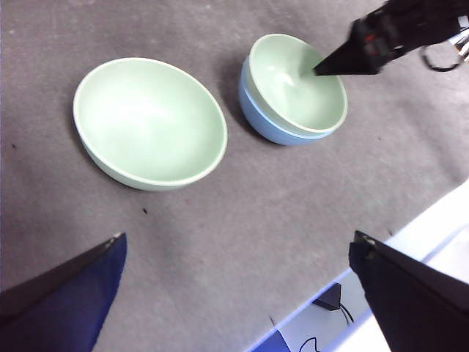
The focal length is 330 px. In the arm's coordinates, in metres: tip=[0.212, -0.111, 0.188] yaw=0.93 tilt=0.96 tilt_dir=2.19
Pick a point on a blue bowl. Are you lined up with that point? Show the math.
Blue bowl: at (266, 127)
Going straight down, the gripper lands at: (152, 315)
Offset right in the picture ≈ 0.101 m
Offset up in the picture ≈ 0.208 m
Picture right, in the arm's axes = (cos(yaw), sin(yaw)) = (cos(0.93), sin(0.93)) = (0.598, 0.802)
Picture up, in the arm's axes = (-sin(yaw), cos(yaw)) = (-0.802, 0.598)
Move = offset right × picture right + offset up × picture up = 0.101 × (0.598, 0.802) + 0.208 × (-0.802, 0.598) = (-0.106, 0.205) m
New position = tip + move = (0.212, -0.111) + (-0.106, 0.205) = (0.106, 0.094) m
Length of the move = √((-0.106)² + 0.205²) = 0.231 m
Lined up (within 0.02 m)? 0.231 ≥ 0.02, so no
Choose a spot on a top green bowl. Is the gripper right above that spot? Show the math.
Top green bowl: at (306, 103)
Going straight down, the gripper lands at: (152, 315)
Offset right in the picture ≈ 0.174 m
Offset up in the picture ≈ 0.285 m
Picture right, in the arm's axes = (cos(yaw), sin(yaw)) = (cos(0.93), sin(0.93)) = (0.598, 0.802)
Picture up, in the arm's axes = (-sin(yaw), cos(yaw)) = (-0.802, 0.598)
Move = offset right × picture right + offset up × picture up = 0.174 × (0.598, 0.802) + 0.285 × (-0.802, 0.598) = (-0.125, 0.310) m
New position = tip + move = (0.212, -0.111) + (-0.125, 0.310) = (0.087, 0.199) m
Length of the move = √((-0.125)² + 0.310²) = 0.334 m
Lined up (within 0.02 m)? 0.334 ≥ 0.02, so no
